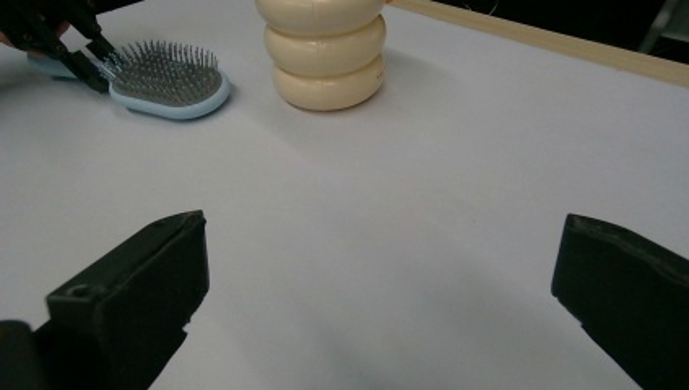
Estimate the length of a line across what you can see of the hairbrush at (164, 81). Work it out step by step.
Real size ≈ 11.0 cm
Edge pixels: (109, 81), (228, 81)
Size in pixels = 228 − 109 = 119 px
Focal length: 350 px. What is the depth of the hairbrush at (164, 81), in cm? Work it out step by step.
Depth = focal length × real size / size in pixels = 350 × 11.0 / 119 = 32.4 cm
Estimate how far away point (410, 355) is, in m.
0.17
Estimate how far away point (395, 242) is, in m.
0.21
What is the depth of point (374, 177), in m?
0.25
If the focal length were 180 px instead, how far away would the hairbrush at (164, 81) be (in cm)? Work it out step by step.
Depth = focal length × real size / size in pixels = 180 × 11.0 / 119 = 16.6 cm
